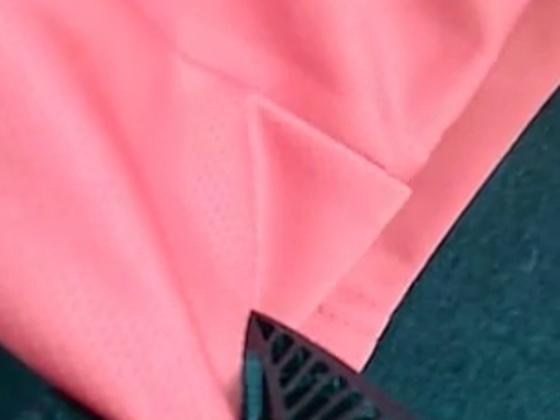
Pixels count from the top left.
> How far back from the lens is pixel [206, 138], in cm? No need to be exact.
14 cm
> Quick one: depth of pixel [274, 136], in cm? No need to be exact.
14 cm
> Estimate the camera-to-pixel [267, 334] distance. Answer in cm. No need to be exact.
13 cm
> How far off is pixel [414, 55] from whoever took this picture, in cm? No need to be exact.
14 cm
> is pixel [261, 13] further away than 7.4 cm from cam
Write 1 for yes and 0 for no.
1
